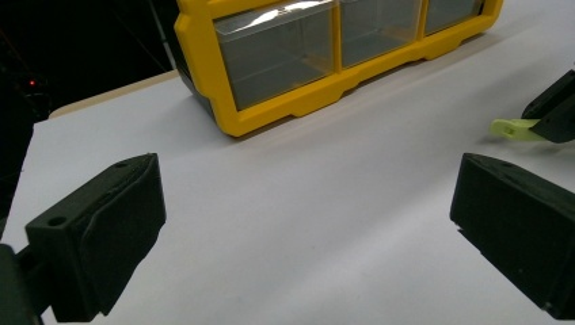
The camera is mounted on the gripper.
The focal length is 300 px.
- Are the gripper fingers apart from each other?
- Yes, they are apart.
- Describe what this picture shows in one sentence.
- Two black gripper fingers reach over a white tabletop, with a yellow-framed unit of clear drawers at the back and a black and pale green object at the right edge.
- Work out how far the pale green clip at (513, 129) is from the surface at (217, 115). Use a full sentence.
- The Euclidean distance from the pale green clip at (513, 129) to the surface at (217, 115) measures 23.2 cm.
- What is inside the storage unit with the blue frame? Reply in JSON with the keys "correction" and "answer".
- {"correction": "The storage unit's frame is yellow, not blue.", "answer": "Its see-through compartments look empty."}
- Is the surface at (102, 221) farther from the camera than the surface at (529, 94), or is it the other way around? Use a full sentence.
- Comparing the surface at (102, 221) with the surface at (529, 94), the object at greater depth is the surface at (529, 94).
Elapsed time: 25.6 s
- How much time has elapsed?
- 25.6 s
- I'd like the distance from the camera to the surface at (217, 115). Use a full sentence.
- The camera is separated from the surface at (217, 115) by 25.8 cm.
